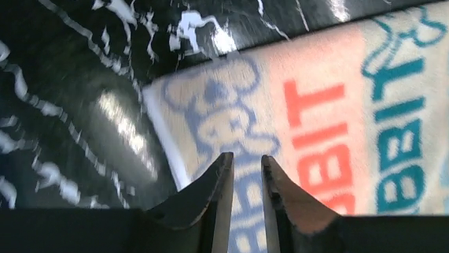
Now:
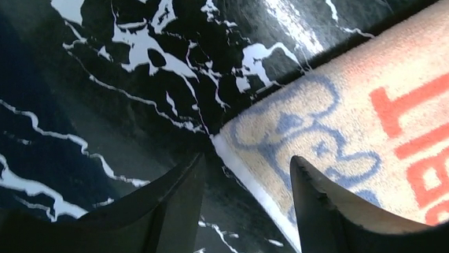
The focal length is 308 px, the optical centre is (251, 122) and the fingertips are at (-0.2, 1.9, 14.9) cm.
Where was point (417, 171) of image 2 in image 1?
[305, 163]
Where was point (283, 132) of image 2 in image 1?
[209, 101]
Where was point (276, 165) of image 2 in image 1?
[193, 127]
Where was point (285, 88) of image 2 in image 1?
[216, 61]
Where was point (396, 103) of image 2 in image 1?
[302, 98]
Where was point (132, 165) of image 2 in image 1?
[49, 89]
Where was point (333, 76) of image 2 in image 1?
[257, 59]
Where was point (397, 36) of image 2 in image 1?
[309, 40]
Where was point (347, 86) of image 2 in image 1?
[267, 70]
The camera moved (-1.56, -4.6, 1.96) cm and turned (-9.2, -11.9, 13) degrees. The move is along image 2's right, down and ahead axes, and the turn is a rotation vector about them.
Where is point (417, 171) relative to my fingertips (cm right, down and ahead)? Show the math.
In image 1: (305, 163)
Lens distortion: small
With the camera's turn undone = (305, 163) rotated by (9.2, 11.9, -13) degrees = (376, 93)
Disparity in y = 93 - 171 = -78 px
Pixels from centre = 93 - 122 = -29 px
Depth = (focal length * move down - pixels from centre * move ahead) / disparity = (308 * (-4.6) - (-29) * 1.96) / (-78) = (-1416.8 - (-56.84)) / (-78) = -1359.96 / (-78) = 17.4 cm
Right of the camera = (x - centre x) * depth / focal length = (417 - 251) * 17.4 / 308 = 9.4 cm
Down from the camera = (y - centre y) * depth / focal length = (171 - 122) * 17.4 / 308 = 2.8 cm
Offset = (right, down, depth) - fingertips = (9.4, 2.8, 17.4) - (-0.2, 1.9, 14.9) = (9.6, 0.9, 2.5) cm
Would closing now pinch that exact spot? no
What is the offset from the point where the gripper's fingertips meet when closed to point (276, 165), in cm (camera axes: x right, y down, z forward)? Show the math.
In image 1: (193, 127)
Lens distortion: small
With the camera's turn undone = (193, 127) rotated by (9.2, 11.9, -13) degrees = (254, 83)
Disparity in y = 83 - 165 = -82 px
Pixels from centre = 83 - 122 = -39 px
Depth = (focal length * move down - pixels from centre * move ahead) / disparity = (308 * (-4.6) - (-39) * 1.96) / (-82) = (-1416.8 - (-76.44)) / (-82) = -1340.36 / (-82) = 16.3 cm
Right of the camera = (x - centre x) * depth / focal length = (276 - 251) * 16.3 / 308 = 1.3 cm
Down from the camera = (y - centre y) * depth / focal length = (165 - 122) * 16.3 / 308 = 2.3 cm
Offset = (right, down, depth) - fingertips = (1.3, 2.3, 16.3) - (-0.2, 1.9, 14.9) = (1.5, 0.4, 1.4) cm
Would closing now pinch that exact spot? maybe
